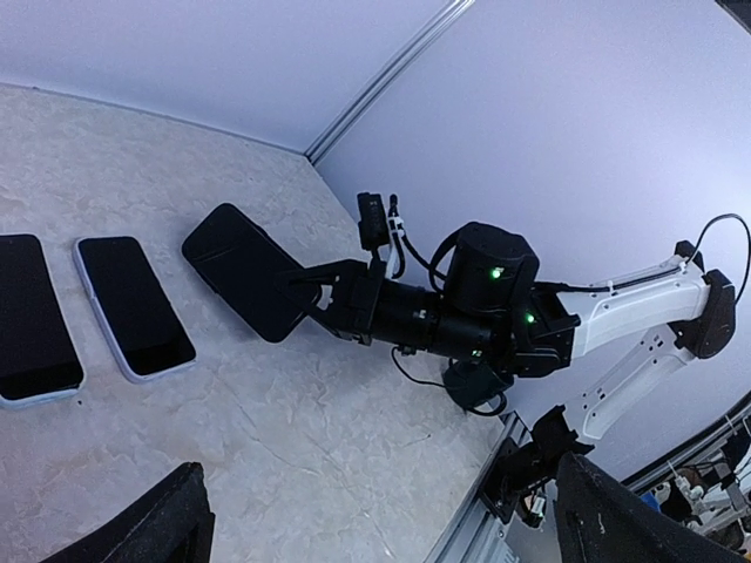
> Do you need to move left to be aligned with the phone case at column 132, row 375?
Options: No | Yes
Yes
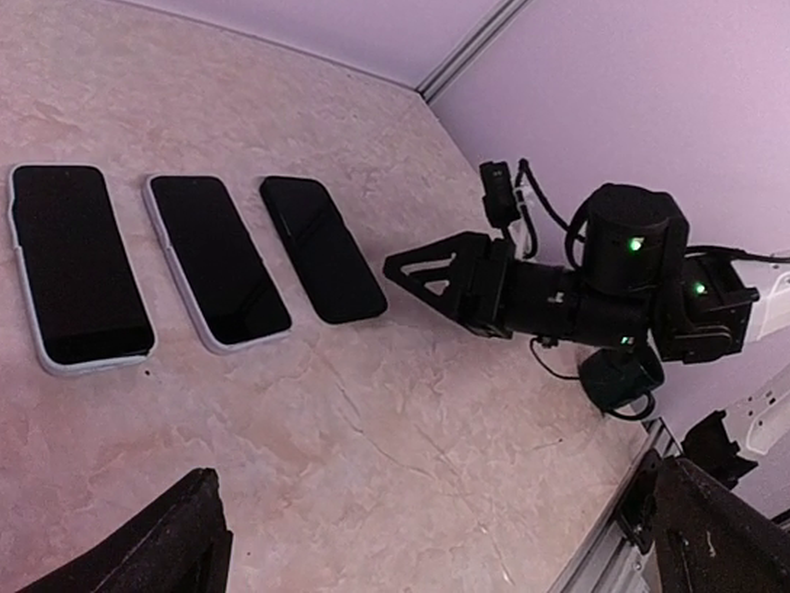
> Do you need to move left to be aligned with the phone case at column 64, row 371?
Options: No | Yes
Yes
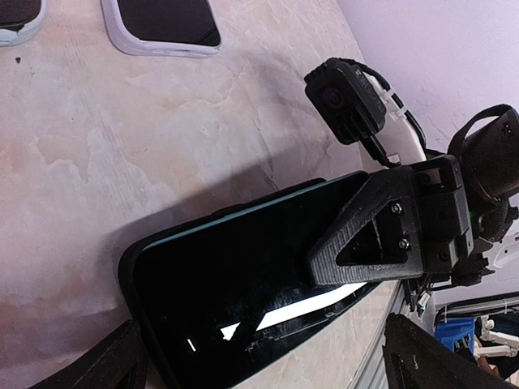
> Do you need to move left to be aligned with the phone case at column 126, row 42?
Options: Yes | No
Yes
